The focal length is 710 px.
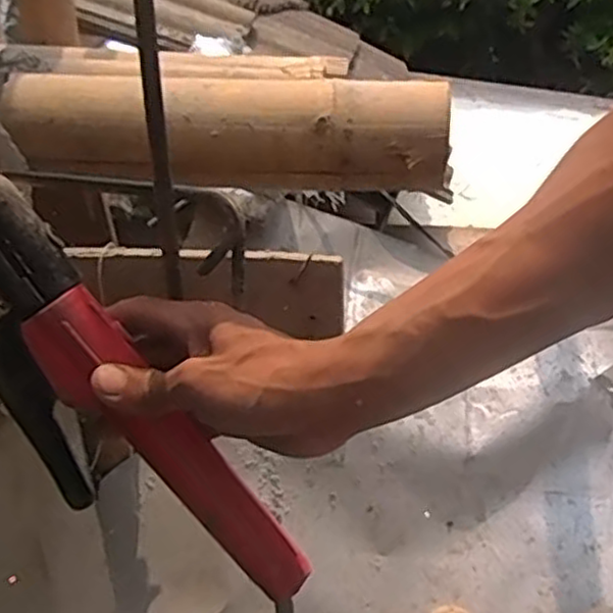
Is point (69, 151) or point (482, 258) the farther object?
point (69, 151)

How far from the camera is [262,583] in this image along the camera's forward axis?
1.313 ft

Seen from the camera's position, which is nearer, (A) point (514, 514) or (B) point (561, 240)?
(B) point (561, 240)

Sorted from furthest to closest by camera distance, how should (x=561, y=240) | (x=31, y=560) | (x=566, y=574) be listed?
1. (x=566, y=574)
2. (x=31, y=560)
3. (x=561, y=240)

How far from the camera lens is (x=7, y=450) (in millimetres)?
430

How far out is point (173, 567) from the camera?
136.0cm

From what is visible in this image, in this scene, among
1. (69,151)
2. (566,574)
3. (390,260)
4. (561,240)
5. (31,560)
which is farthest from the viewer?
(390,260)

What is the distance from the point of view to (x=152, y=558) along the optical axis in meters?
1.375

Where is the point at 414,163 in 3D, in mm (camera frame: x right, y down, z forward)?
(101, -132, 662)

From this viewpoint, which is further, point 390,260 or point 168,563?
point 390,260

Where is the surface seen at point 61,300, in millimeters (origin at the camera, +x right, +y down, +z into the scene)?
(-117, -3, 351)

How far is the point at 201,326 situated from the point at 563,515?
122.4cm

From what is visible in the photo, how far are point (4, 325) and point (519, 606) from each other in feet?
4.075

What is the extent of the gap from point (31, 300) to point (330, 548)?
1.114 m

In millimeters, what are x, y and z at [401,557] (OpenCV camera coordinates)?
(186, 491, 1354)

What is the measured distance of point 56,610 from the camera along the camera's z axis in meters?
0.495

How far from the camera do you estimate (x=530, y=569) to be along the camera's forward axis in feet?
4.376

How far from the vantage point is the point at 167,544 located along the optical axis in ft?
4.514

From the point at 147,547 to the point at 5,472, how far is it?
1032 mm

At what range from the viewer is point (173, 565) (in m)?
1.361

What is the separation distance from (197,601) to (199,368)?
1.143m

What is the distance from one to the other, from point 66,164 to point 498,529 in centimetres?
107.6

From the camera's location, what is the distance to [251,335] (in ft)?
1.126
